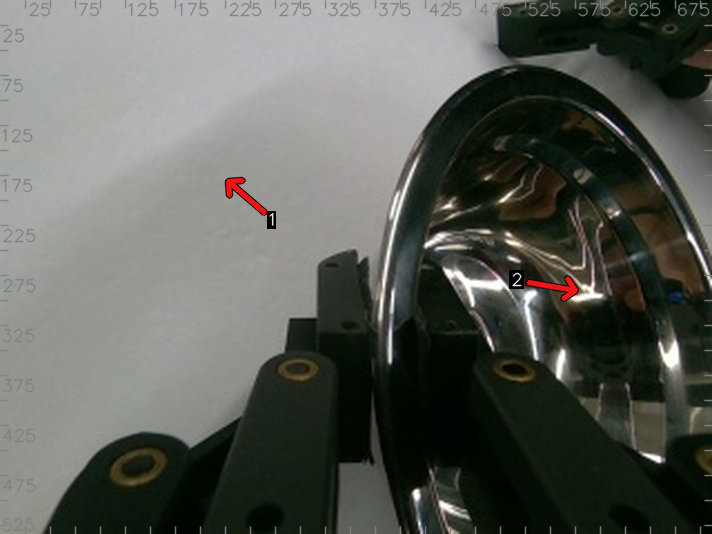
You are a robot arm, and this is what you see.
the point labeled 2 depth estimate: 6.7 inches
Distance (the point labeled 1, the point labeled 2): 4.8 inches
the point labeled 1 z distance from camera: 5.9 inches
